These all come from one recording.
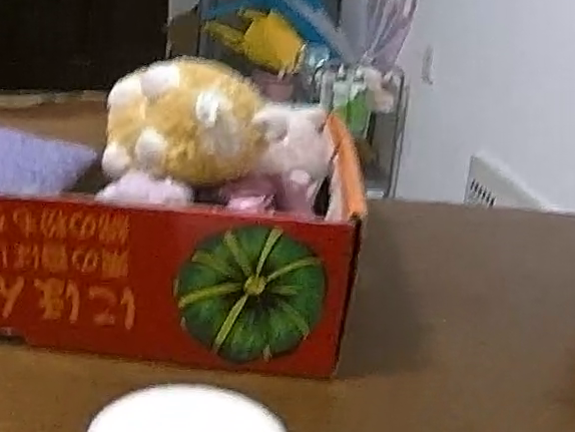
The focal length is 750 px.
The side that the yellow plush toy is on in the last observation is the left.
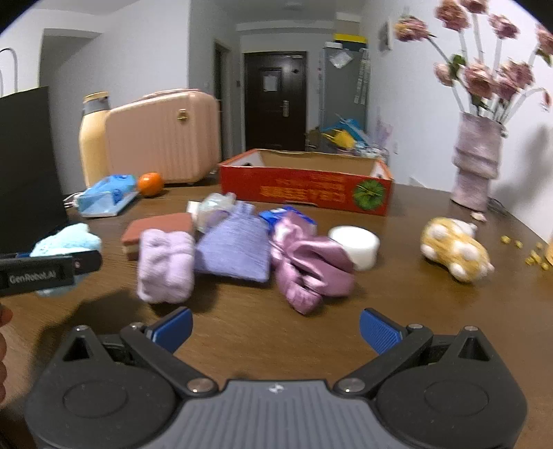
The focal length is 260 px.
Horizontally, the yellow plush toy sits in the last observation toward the right.
